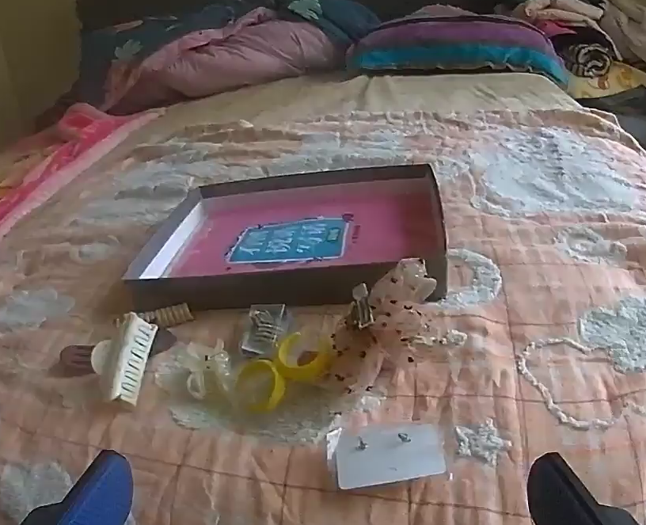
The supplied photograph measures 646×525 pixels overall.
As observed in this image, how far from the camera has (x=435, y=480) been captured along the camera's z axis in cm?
26.3

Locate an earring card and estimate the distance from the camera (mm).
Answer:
[391,457], 272 mm

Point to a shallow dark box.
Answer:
(435, 223)

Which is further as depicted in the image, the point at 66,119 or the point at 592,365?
the point at 66,119

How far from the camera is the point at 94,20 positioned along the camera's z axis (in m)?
2.155

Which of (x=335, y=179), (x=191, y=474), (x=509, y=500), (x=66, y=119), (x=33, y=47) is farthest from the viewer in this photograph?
(x=33, y=47)

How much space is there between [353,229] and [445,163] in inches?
9.01

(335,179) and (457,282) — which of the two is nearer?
(457,282)

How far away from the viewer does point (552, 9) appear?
1.445m

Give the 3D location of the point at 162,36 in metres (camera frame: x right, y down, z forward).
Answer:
(-0.517, -0.749, 1.409)

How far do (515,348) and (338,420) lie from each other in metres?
0.144

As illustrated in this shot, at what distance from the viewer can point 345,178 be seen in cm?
59.2

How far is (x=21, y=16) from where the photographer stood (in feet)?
7.450

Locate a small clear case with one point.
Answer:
(266, 326)

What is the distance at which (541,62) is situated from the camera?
3.998ft

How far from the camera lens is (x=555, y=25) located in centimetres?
144.8

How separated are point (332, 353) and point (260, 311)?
8.9cm

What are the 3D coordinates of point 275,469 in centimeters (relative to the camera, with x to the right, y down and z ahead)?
(-3.0, 12.9, 28.6)

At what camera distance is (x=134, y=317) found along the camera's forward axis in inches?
14.39

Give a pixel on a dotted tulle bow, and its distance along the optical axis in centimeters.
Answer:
(391, 318), 30.9 centimeters

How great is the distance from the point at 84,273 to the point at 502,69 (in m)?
1.201
